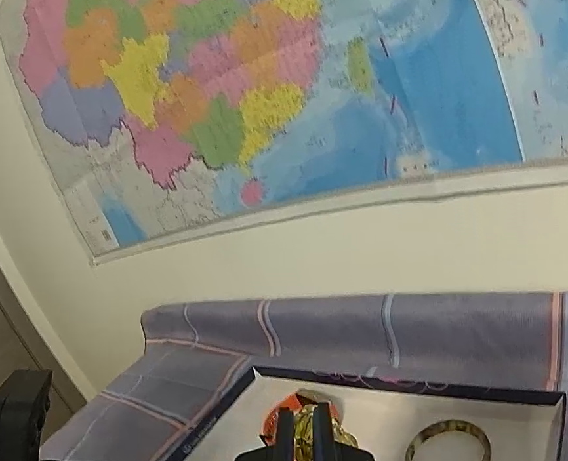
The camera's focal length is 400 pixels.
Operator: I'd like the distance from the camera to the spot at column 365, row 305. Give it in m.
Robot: 0.396 metres
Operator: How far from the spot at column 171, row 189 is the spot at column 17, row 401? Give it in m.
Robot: 0.386 metres
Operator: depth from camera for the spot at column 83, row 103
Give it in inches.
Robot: 21.6 inches
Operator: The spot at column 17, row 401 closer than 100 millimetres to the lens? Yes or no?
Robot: no
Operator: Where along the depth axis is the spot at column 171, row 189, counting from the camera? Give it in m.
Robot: 0.517 metres
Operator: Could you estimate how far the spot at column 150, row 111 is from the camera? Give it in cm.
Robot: 47.3 centimetres
